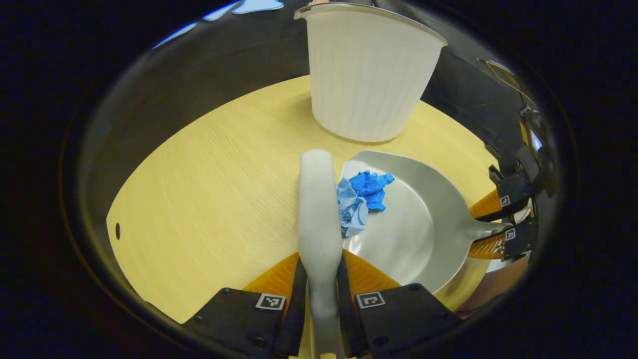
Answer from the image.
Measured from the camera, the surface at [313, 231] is 0.12 metres away.
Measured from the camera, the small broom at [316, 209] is 0.13 metres away.
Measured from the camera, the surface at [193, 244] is 0.17 metres away.
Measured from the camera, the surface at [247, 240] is 0.19 metres away.
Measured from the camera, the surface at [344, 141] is 0.29 metres away.
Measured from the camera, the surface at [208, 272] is 0.15 metres away.
